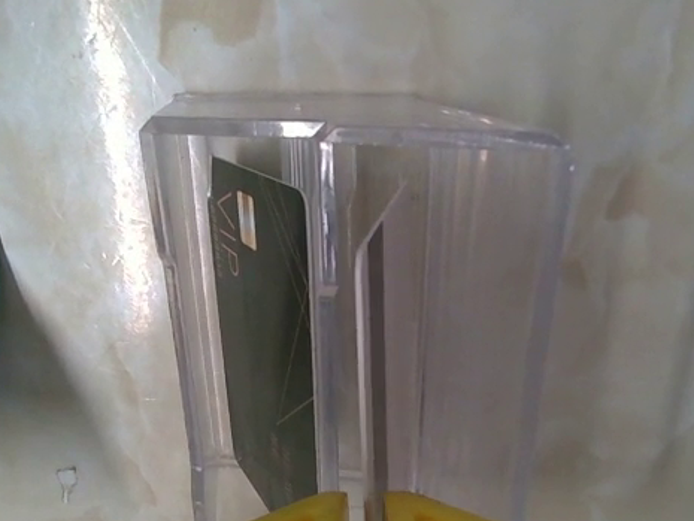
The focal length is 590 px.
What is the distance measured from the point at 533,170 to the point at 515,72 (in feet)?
0.07

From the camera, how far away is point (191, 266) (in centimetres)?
15.7

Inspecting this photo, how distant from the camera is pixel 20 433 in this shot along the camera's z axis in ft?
0.61

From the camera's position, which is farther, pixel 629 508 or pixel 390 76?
pixel 629 508

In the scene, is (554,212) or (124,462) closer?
(554,212)

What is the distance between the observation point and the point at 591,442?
15.3cm

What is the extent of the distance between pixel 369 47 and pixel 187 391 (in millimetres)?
107

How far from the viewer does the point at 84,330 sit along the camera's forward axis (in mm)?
170

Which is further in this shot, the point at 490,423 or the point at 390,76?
the point at 490,423

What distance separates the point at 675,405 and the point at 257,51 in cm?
13.5

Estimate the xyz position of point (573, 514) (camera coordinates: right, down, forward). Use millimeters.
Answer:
(65, 72, 161)

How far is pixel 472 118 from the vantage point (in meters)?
0.13

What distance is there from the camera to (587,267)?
0.14 m

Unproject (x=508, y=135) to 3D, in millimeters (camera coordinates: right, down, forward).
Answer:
(36, -28, 132)

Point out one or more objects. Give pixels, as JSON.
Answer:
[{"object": "dark credit card", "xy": [266, 338]}, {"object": "clear tray", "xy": [363, 121]}, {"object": "thin credit card", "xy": [372, 323]}]

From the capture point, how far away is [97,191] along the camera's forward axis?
0.15m

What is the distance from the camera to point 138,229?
157mm

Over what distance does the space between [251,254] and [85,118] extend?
0.06 m
